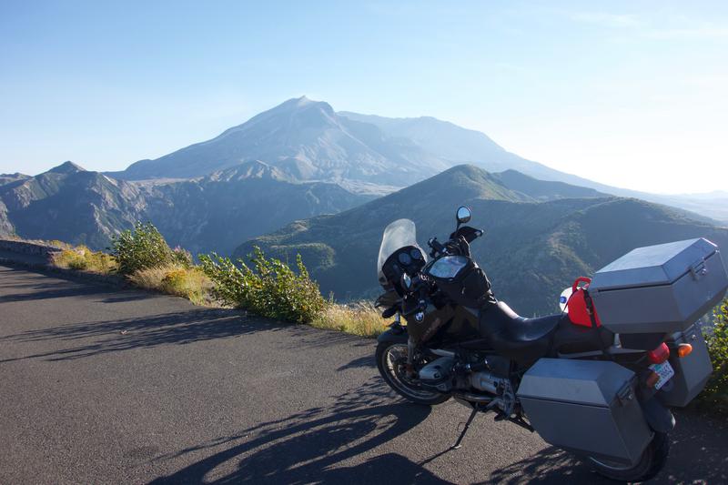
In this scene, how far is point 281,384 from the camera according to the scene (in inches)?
204

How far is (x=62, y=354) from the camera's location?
6.39 meters

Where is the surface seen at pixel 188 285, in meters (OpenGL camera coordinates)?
(-3.61, -0.88, -10.32)

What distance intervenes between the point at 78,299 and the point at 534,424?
31.6 ft

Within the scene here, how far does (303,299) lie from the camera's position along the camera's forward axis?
801 cm

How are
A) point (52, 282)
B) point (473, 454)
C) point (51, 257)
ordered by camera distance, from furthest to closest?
point (51, 257) > point (52, 282) > point (473, 454)

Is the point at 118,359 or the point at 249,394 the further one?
the point at 118,359

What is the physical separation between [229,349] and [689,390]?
5057mm

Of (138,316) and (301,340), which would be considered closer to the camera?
(301,340)

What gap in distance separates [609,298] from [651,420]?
2.37ft

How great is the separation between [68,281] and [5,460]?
385 inches

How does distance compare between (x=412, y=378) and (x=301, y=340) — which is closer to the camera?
(x=412, y=378)

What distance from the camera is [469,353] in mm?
3820

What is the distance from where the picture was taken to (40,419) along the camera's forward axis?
4.47 m

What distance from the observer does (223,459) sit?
12.2 ft

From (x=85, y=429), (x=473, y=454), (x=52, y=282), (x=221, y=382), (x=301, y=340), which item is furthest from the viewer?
(x=52, y=282)

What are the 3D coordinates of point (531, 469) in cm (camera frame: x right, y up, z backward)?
(114, -154, -340)

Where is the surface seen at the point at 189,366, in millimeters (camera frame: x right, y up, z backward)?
(-2032, -1443, -5840)

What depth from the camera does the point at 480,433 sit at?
390 cm

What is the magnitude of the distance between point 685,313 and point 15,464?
460 cm

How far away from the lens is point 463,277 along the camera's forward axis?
3.72 metres

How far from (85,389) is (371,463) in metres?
3.34

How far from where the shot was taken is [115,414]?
456cm
